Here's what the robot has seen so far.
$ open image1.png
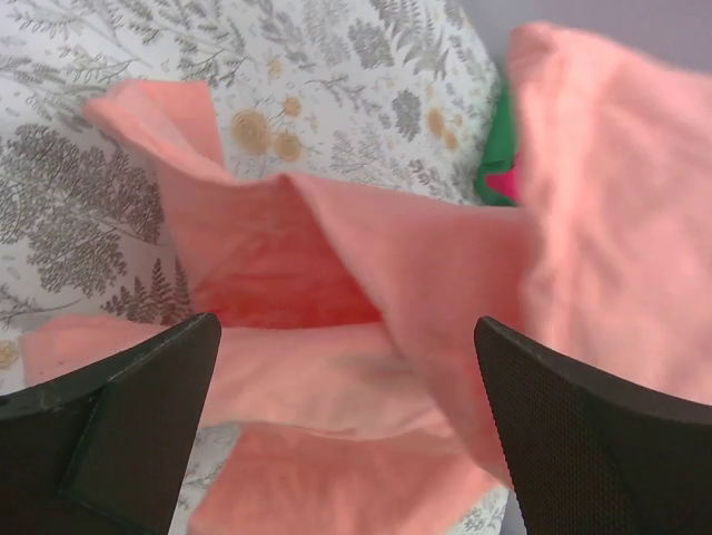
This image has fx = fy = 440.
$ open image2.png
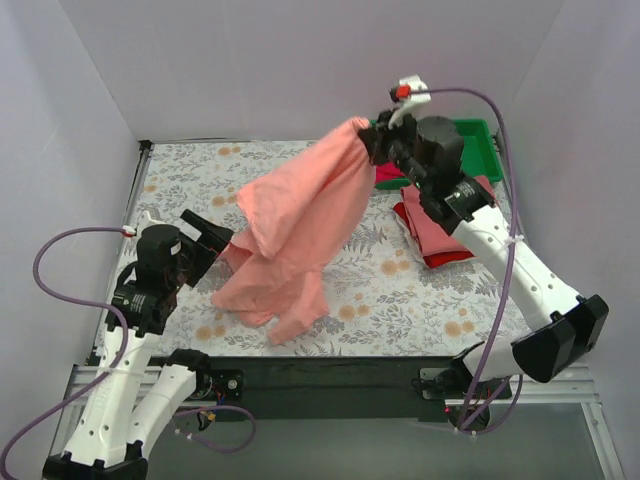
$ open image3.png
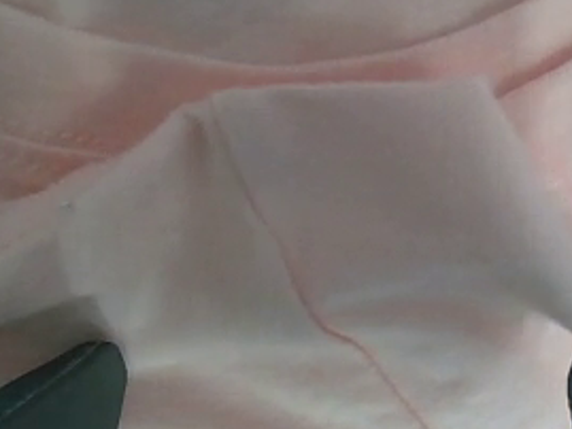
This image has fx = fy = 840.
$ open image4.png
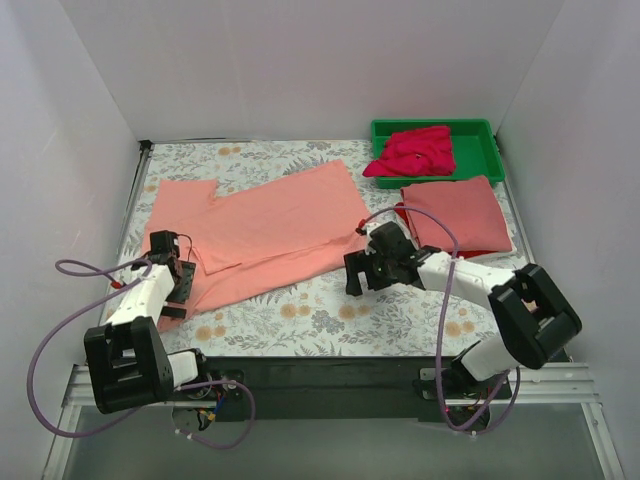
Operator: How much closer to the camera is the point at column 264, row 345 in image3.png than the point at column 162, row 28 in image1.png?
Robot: 180 millimetres
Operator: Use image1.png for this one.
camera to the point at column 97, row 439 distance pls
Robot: 80 millimetres
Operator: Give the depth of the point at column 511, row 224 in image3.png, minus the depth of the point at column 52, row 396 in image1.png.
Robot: 65 millimetres
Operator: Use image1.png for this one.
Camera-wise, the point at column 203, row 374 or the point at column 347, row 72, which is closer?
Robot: The point at column 203, row 374
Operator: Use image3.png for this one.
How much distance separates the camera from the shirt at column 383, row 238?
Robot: 141 millimetres
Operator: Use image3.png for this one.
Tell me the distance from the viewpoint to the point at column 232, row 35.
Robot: 137 millimetres
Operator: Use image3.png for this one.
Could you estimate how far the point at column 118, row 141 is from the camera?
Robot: 141 millimetres
